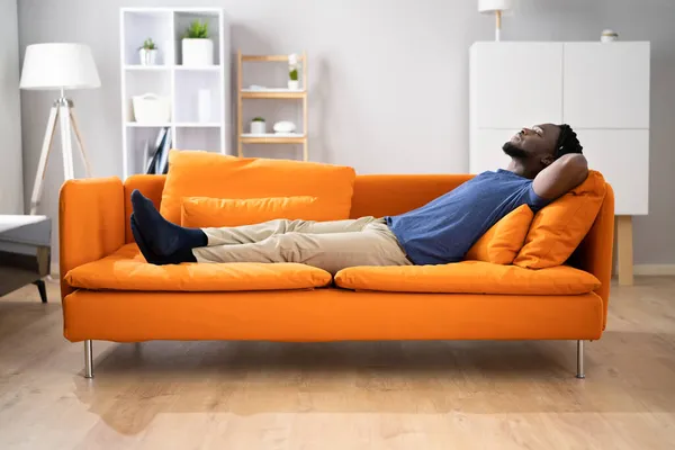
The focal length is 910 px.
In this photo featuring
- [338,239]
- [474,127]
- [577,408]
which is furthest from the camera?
[474,127]

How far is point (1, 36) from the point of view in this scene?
581 cm

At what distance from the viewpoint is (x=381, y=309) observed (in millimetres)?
3217

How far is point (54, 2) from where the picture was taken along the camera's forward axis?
6.06m

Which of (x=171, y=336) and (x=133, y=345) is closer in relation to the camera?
(x=171, y=336)

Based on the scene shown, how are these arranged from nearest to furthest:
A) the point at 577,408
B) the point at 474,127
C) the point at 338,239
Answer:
1. the point at 577,408
2. the point at 338,239
3. the point at 474,127

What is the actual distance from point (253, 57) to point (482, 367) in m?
3.09

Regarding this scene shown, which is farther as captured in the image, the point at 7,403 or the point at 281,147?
the point at 281,147

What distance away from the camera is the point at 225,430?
2.65m

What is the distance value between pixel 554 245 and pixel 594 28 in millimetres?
3246

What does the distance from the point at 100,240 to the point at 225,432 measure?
132 cm

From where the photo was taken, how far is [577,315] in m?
3.21

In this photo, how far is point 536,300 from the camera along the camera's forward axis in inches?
126

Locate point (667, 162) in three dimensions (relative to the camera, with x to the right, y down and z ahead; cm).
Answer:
(224, -42, 616)

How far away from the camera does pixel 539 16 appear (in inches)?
239

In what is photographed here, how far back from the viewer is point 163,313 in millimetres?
3215

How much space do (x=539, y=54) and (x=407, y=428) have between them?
347cm

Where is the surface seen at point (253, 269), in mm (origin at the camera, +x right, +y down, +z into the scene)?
(-299, 159, 3234)

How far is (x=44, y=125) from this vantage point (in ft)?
20.3

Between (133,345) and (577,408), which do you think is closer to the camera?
(577,408)

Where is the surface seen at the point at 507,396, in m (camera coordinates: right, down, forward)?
(0.57, 0.58, 3.04)

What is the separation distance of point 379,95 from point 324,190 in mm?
2310

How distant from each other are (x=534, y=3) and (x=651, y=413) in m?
3.87
